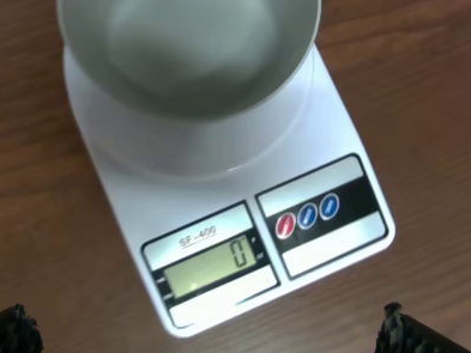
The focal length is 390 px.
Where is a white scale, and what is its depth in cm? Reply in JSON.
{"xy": [246, 195], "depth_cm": 23.0}
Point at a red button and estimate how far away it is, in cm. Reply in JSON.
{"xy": [285, 221], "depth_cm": 23.2}
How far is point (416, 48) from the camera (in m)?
0.264
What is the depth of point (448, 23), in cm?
26.6
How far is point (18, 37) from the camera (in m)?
0.261
